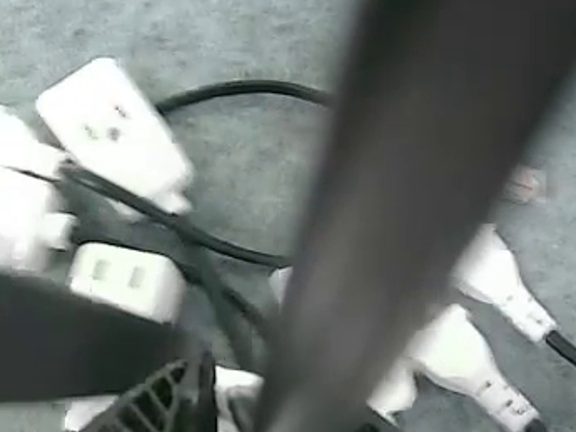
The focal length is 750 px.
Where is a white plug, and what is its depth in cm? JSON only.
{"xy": [99, 115], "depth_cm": 24.5}
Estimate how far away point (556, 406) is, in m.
0.230
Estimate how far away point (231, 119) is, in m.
0.272
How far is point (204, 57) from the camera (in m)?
0.282
